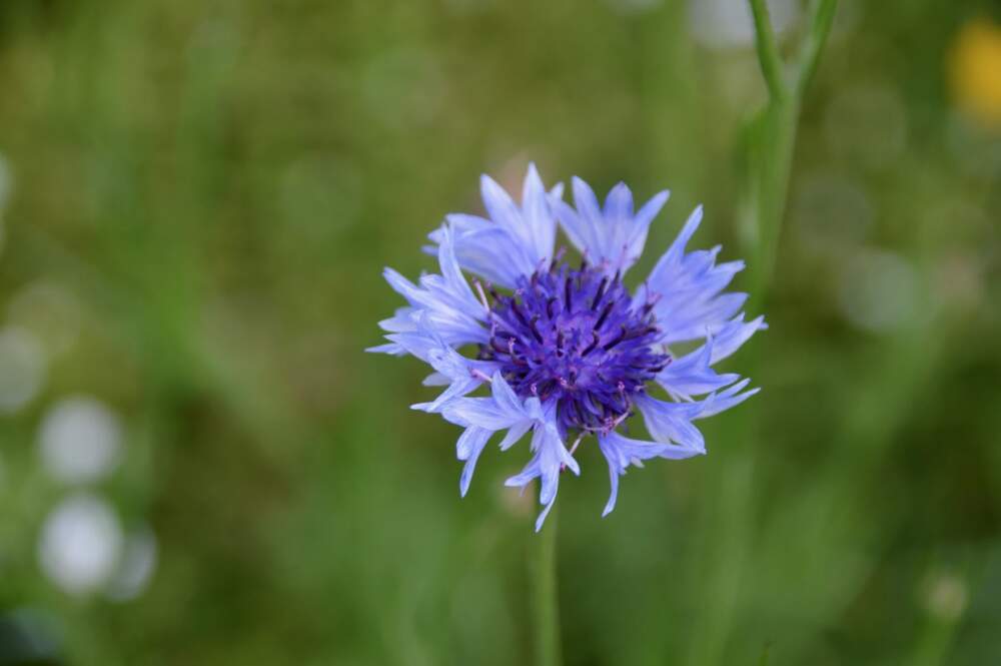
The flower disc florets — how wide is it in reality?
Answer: 1.9 centimeters
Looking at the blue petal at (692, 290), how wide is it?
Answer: That'd be about 1.4 centimeters.
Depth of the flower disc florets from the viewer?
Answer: Roughly 17.8 centimeters from the viewpoint.
